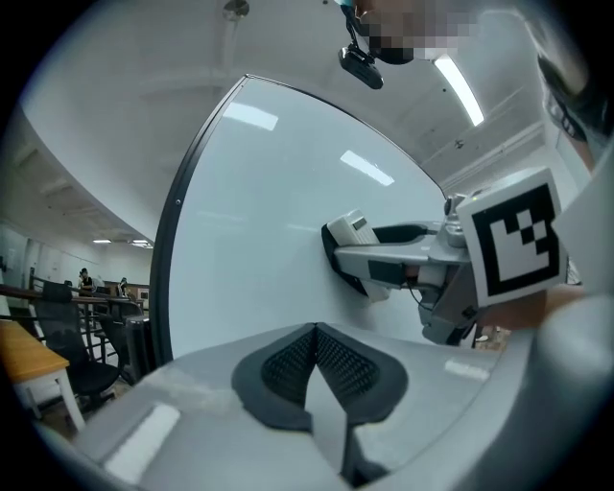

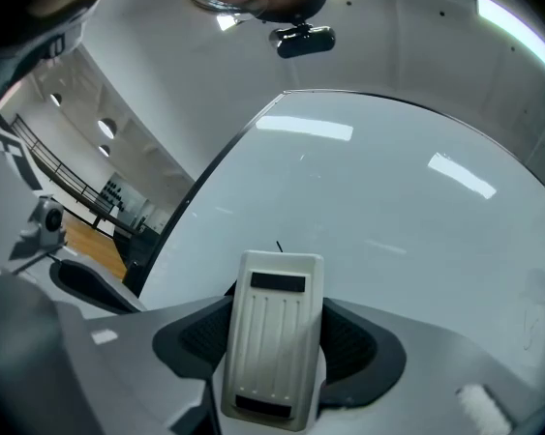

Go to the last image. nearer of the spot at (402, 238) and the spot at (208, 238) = spot at (402, 238)
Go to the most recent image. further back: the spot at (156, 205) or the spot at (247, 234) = spot at (156, 205)
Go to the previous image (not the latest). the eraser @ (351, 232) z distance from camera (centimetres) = 14.7
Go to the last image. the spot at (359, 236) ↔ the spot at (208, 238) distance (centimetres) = 15.6
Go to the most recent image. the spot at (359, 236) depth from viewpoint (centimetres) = 11.7
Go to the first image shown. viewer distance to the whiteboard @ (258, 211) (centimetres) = 15.1
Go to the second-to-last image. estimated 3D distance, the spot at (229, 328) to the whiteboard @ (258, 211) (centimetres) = 12.0
